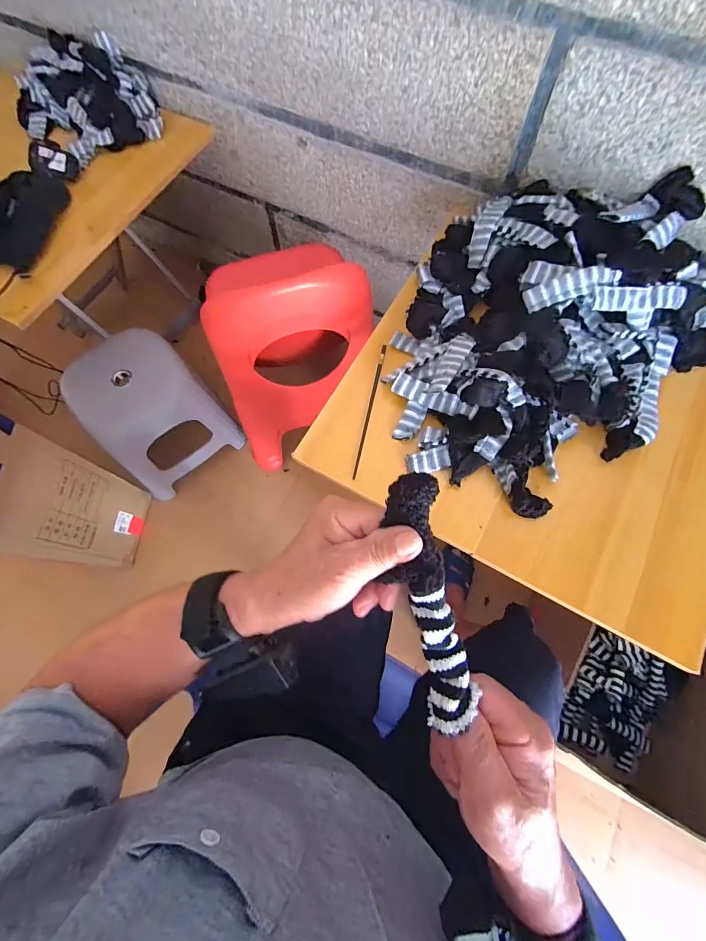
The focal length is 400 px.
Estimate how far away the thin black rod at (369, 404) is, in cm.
61.6
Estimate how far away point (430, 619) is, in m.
0.237
